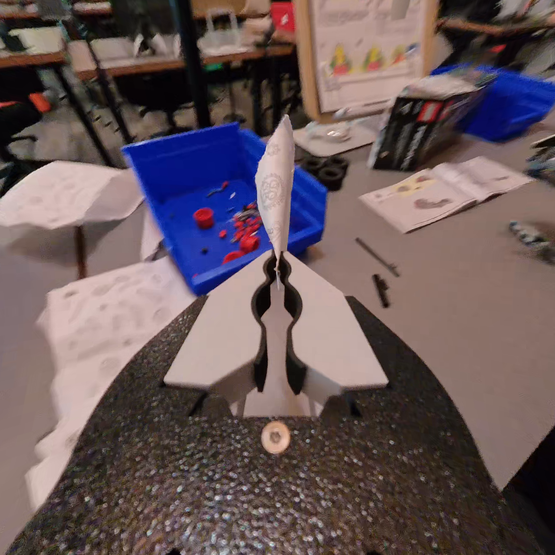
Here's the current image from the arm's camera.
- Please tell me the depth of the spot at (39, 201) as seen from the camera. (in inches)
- In this image, the depth of the spot at (39, 201) is roughly 14.4 in.
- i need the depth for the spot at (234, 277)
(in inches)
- The z-distance from the camera to the spot at (234, 277) is 4.3 in.
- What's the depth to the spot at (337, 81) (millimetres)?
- Looking through the camera, the spot at (337, 81) is about 466 mm away.
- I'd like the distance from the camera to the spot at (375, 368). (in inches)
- The spot at (375, 368) lies at roughly 2.7 in from the camera.
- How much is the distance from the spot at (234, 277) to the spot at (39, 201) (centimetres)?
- A string stretched from the spot at (234, 277) to the spot at (39, 201) would measure 45.5 cm.
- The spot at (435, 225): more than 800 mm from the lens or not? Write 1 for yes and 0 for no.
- 0
